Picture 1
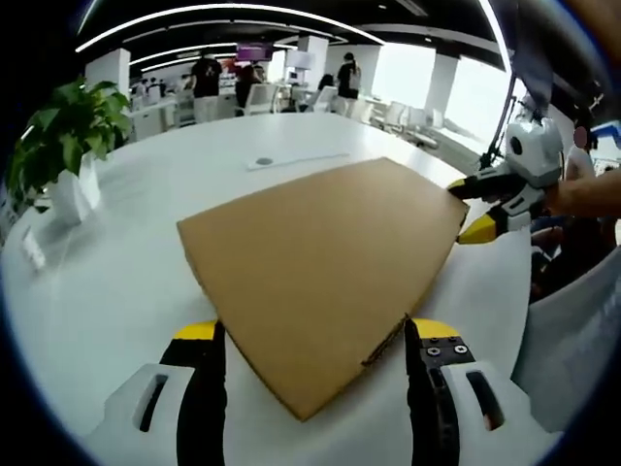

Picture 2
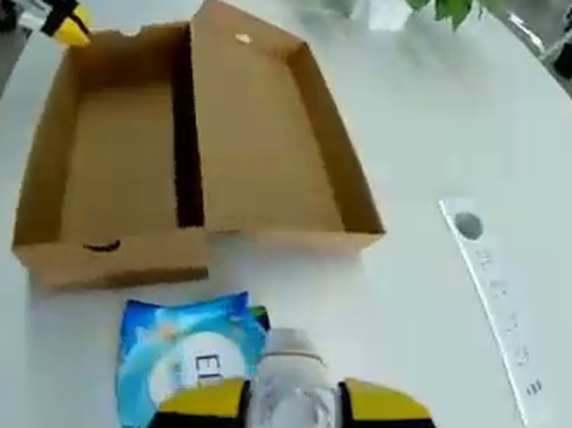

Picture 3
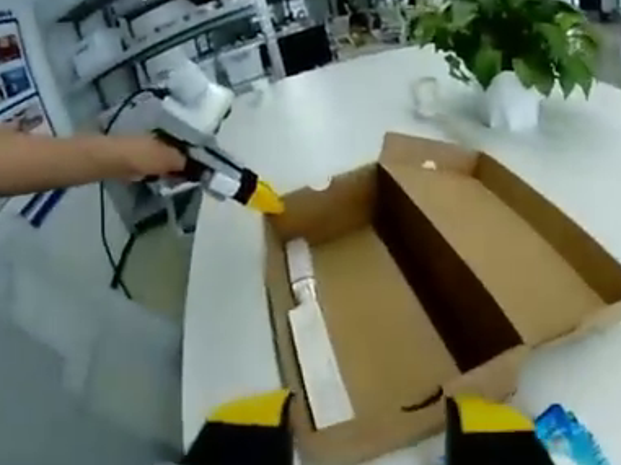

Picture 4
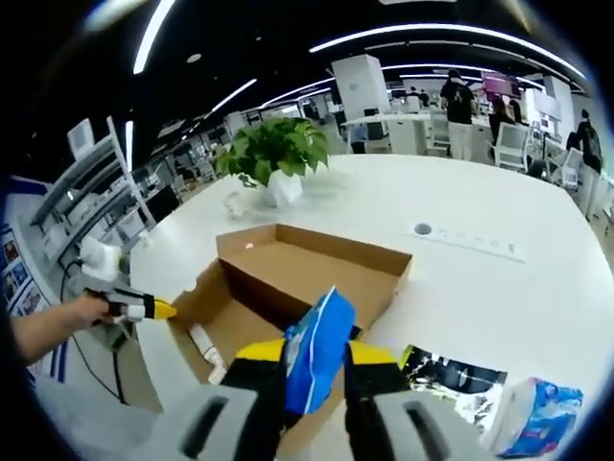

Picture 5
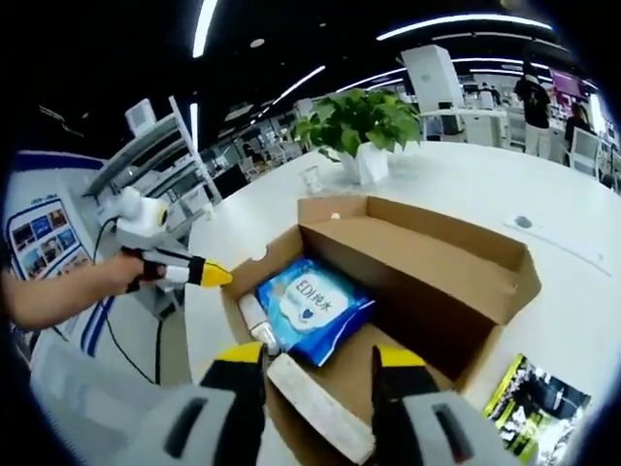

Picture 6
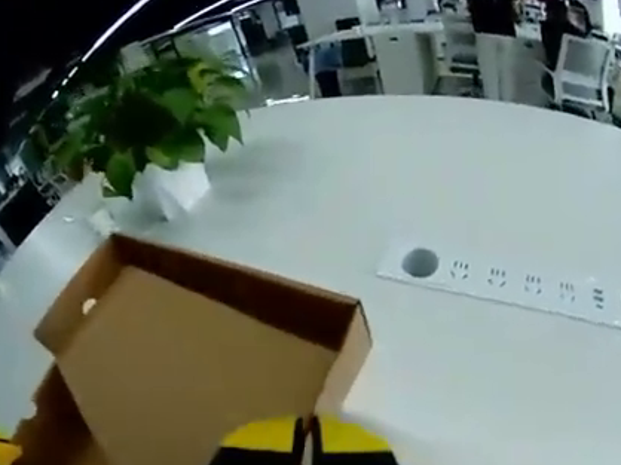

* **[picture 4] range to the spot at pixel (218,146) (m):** 5.130
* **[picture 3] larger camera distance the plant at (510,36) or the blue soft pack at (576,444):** plant
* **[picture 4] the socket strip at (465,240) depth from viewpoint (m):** 0.330
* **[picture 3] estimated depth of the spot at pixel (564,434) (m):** 0.157
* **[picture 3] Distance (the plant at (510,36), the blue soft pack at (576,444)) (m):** 0.596
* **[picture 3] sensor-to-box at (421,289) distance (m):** 0.344
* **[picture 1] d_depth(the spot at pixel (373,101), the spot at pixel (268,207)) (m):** 3.582
